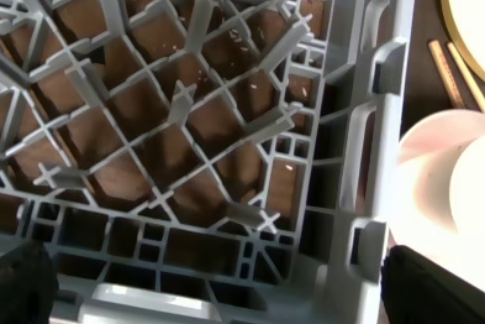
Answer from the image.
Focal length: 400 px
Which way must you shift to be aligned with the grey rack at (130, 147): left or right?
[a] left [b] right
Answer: [a]
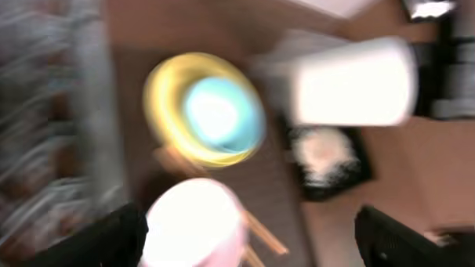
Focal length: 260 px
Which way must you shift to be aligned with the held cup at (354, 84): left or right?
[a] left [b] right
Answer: [b]
